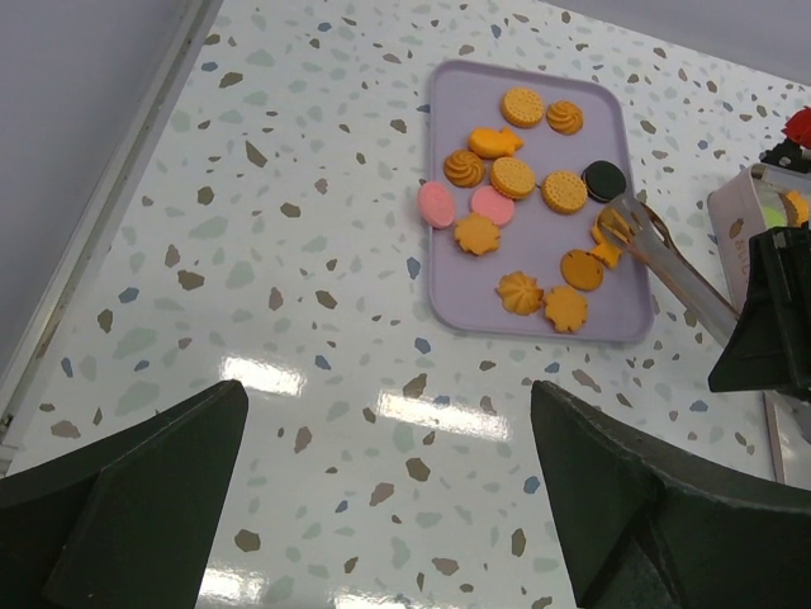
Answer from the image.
For the small orange cookie seen at (477, 235), the width is 0.042 metres.
